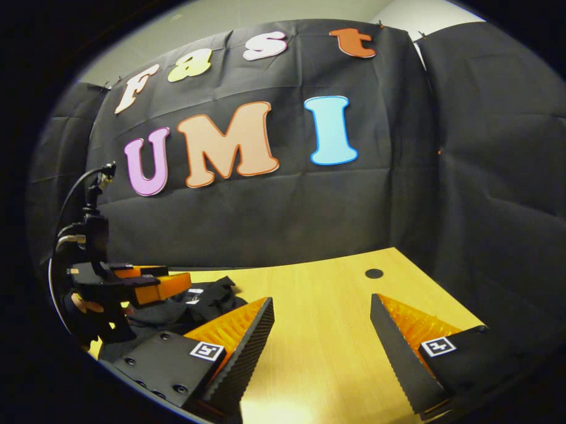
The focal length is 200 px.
Quick one: depth of point (409,141)?

0.615 metres.

Quick one: depth of point (317,83)?

0.609 metres.

Quick one: depth of point (181,193)?

0.718 metres.

Quick one: depth of point (299,372)?

0.218 metres.

Quick one: depth of point (350,165)?

0.654 metres.

Quick one: depth of point (421,309)?

0.296 metres.

